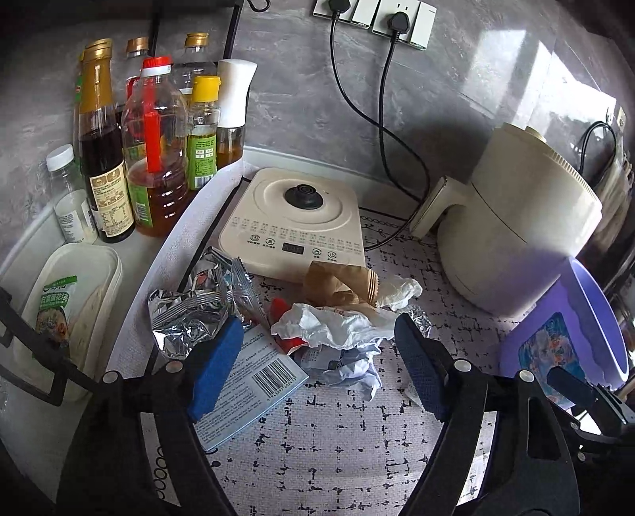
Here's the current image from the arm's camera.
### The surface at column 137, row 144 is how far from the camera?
That's 18.2cm.

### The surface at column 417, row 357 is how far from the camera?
That's 8.7cm.

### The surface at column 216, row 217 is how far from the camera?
That's 32.5cm.

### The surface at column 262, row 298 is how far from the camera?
That's 24.8cm.

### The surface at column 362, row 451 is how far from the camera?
That's 15.6cm.

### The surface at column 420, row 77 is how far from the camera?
That's 28.6cm.

